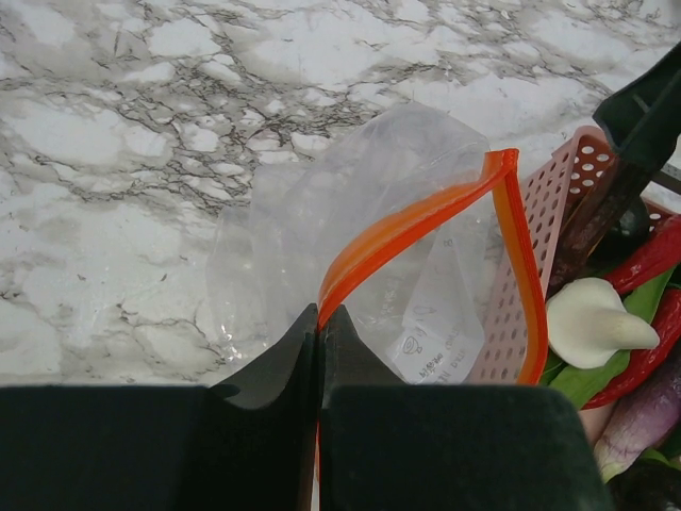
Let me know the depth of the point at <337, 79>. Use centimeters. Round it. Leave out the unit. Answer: 38
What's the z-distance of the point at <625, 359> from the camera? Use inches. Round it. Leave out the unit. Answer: 13
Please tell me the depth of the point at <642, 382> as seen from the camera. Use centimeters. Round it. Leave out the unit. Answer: 34
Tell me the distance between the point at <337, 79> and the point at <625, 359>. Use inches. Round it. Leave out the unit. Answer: 13
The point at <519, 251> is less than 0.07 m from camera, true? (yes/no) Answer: No
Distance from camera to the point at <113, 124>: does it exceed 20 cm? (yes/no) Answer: Yes
